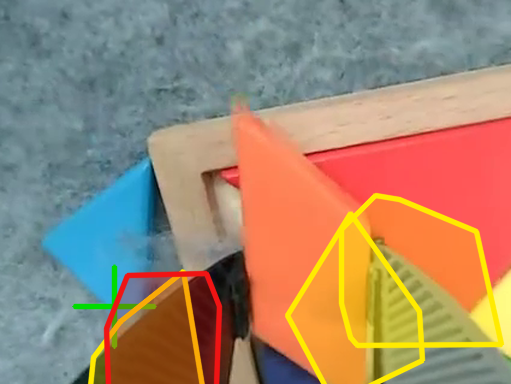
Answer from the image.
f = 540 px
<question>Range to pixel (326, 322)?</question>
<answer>0.122 m.</answer>
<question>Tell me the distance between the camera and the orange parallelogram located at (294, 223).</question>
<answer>0.114 m.</answer>
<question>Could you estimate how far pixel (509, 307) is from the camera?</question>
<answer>0.128 m.</answer>
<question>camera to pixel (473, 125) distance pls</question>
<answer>0.113 m.</answer>
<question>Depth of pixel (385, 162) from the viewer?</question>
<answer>0.117 m.</answer>
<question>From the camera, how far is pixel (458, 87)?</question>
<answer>0.111 m.</answer>
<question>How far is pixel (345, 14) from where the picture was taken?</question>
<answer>0.116 m.</answer>
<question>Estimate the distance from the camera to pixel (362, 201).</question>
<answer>0.120 m.</answer>
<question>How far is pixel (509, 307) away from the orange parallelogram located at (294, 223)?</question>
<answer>0.058 m.</answer>
